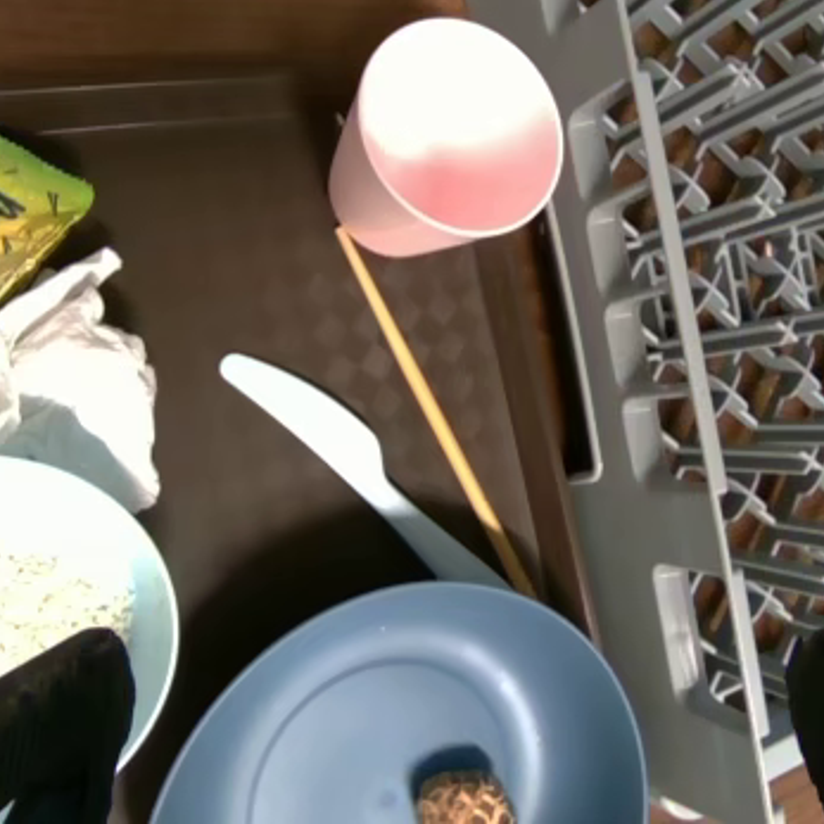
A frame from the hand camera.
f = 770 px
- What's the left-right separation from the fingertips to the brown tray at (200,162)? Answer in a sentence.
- Centering the tool tip on the brown tray calls for a sideways translation of 10.5 cm left.
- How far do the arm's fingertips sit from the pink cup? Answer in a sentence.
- The separation between the fingertips and the pink cup measures 24.9 cm.
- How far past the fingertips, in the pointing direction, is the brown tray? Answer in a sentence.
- The axial distance from the jaws to the brown tray is 24.4 cm.
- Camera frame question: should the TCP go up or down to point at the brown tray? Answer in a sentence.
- Going by the hand-eye camera, the hand must shift toward the brown tray up.
